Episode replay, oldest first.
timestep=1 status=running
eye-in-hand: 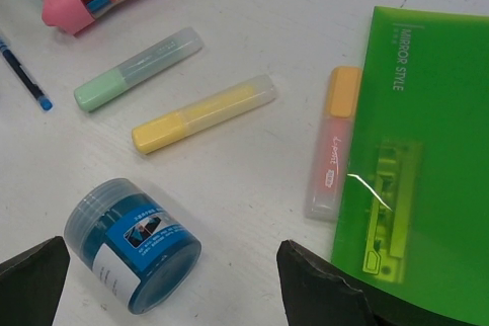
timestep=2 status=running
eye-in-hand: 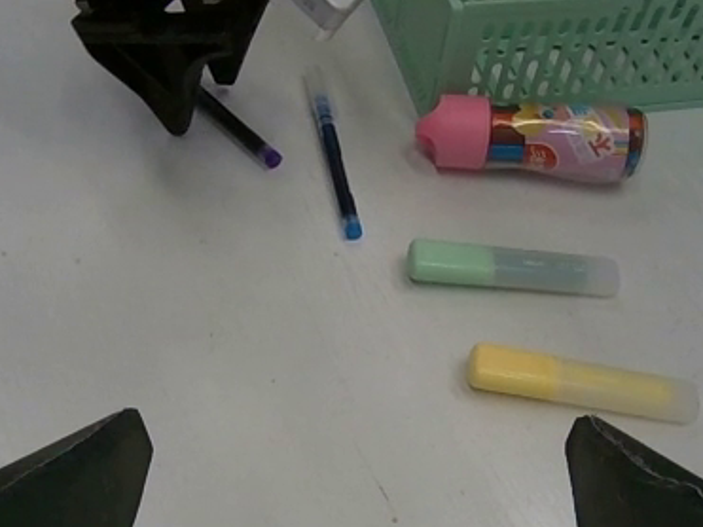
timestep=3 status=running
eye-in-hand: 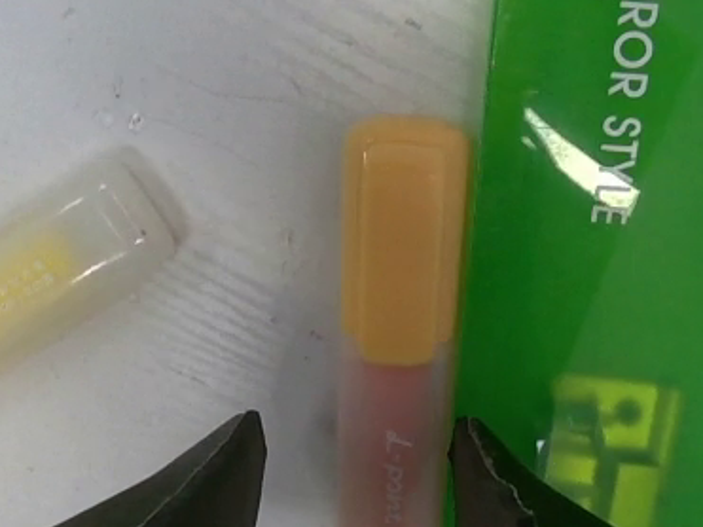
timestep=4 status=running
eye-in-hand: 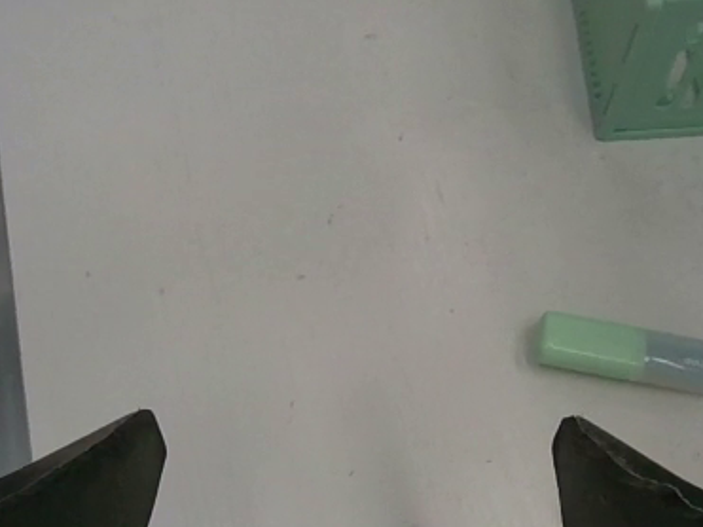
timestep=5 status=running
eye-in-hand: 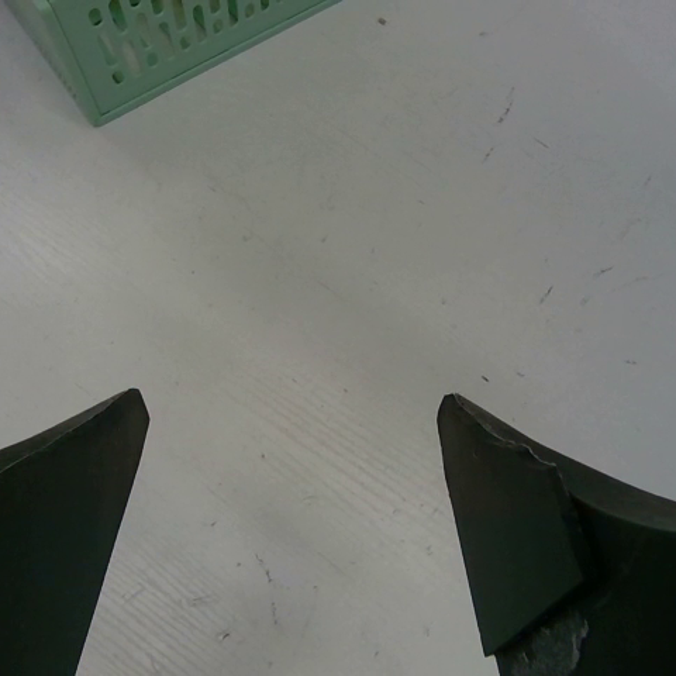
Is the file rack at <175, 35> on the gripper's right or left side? left
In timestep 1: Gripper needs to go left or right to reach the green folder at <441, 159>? right
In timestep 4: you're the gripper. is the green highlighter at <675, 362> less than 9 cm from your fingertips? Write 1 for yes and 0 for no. 0
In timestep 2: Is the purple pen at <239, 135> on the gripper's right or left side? left
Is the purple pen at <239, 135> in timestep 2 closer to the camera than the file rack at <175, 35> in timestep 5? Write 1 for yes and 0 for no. 0
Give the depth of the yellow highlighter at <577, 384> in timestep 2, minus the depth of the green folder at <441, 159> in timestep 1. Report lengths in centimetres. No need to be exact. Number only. 10
